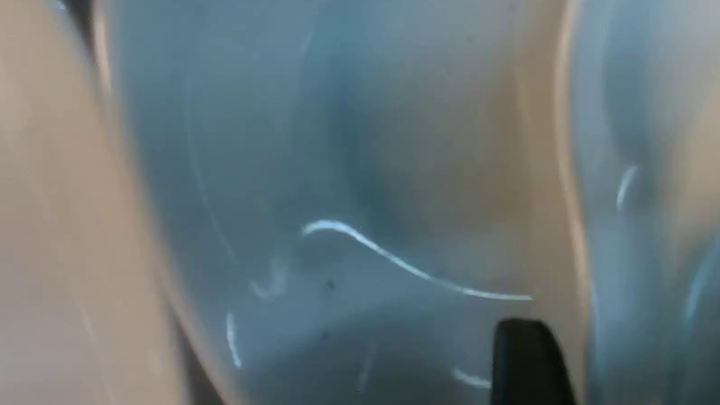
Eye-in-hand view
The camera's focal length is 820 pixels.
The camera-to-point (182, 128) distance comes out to 0.147 m.
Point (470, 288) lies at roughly 0.153 m from the camera.
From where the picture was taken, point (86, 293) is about 0.156 m away.
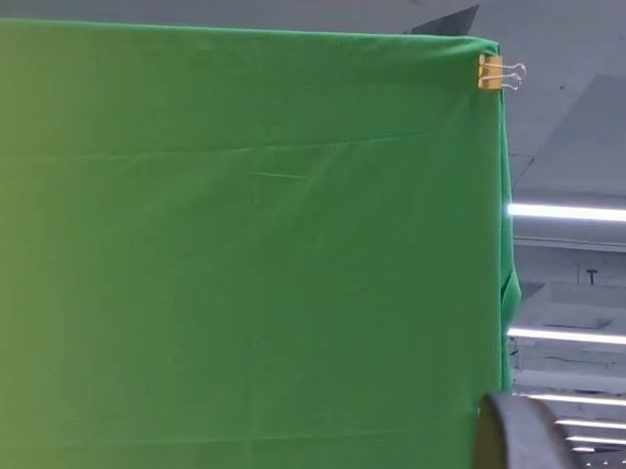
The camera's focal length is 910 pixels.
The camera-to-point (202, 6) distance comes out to 3.139 m.
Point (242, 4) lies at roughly 3.137 m from the camera.
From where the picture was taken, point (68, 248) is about 0.760 m away.
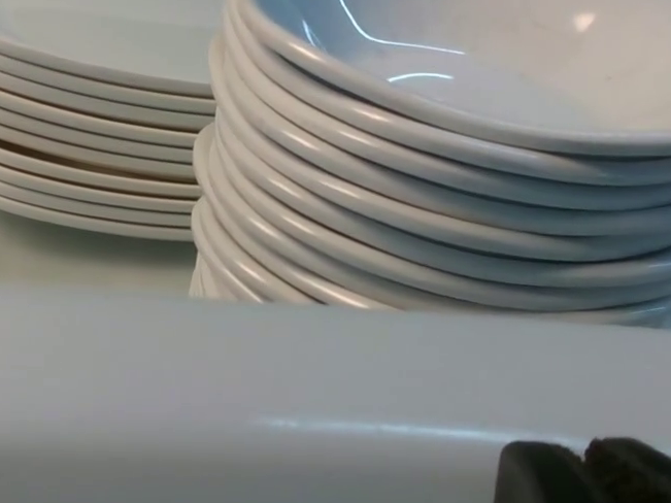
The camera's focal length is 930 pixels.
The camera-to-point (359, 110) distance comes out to 0.195 m.
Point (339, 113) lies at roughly 0.197 m from the camera.
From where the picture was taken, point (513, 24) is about 0.283 m away.
